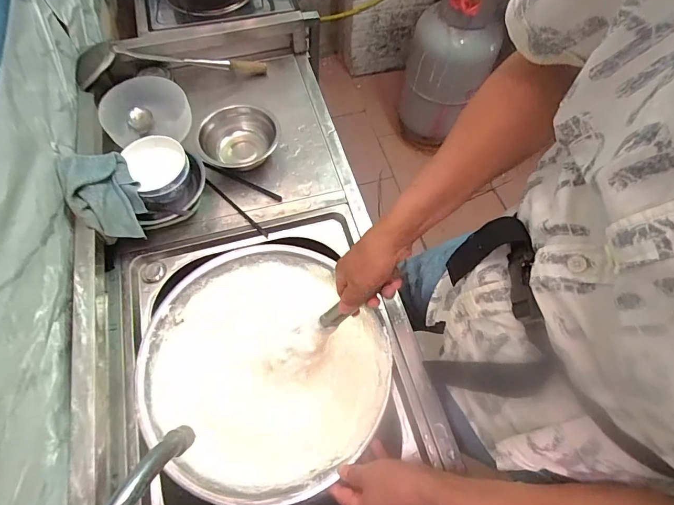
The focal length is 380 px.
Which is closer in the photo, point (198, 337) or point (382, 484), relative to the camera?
point (382, 484)

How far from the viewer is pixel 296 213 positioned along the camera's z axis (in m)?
0.689

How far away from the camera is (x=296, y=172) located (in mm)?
726

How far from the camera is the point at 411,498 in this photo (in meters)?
0.414

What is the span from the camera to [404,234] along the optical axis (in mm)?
429

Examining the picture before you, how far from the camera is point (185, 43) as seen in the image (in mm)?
785

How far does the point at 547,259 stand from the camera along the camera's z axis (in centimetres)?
30.8

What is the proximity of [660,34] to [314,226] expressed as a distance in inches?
20.85

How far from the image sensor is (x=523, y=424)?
1.251ft

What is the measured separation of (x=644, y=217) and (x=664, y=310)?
55 millimetres

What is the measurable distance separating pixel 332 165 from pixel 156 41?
0.457m

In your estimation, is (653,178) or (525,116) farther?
(525,116)

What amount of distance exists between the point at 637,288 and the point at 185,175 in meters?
0.613

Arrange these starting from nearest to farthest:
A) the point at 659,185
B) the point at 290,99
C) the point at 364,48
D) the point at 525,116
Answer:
the point at 659,185
the point at 525,116
the point at 290,99
the point at 364,48

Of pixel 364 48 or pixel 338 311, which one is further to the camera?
pixel 364 48

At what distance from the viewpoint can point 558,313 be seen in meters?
0.308

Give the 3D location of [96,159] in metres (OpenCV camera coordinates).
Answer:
(-0.390, -0.150, 0.614)

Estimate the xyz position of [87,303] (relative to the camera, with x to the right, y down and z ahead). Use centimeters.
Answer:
(-36.8, 7.6, 56.4)

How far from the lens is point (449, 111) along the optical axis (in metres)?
1.480

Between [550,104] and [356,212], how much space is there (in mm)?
382

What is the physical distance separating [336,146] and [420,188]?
0.389 m

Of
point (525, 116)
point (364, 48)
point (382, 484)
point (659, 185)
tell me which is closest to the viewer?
point (659, 185)

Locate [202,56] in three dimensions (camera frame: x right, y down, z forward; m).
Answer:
(-0.292, -0.424, 0.821)
